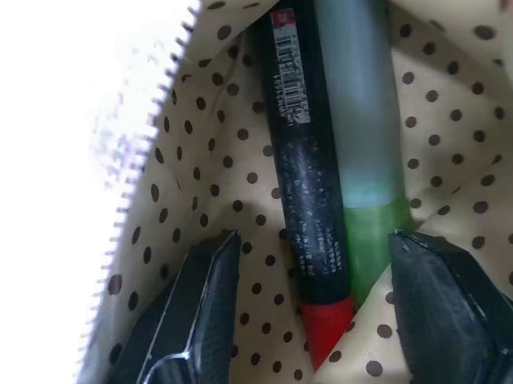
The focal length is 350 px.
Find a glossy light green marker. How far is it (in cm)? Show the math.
Position in the image: (352, 20)
Endpoints: (336, 150), (400, 142)
Size in the image = sqrt((400 - 336)^2 + (150 - 142)^2) = 64 px
True size: about 1.8 cm
Distance = focal length * true size / size in the image = 350 * 1.8 / 64 = 9.8 cm
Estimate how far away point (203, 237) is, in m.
0.102
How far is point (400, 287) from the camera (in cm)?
9.2
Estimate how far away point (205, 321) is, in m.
0.065
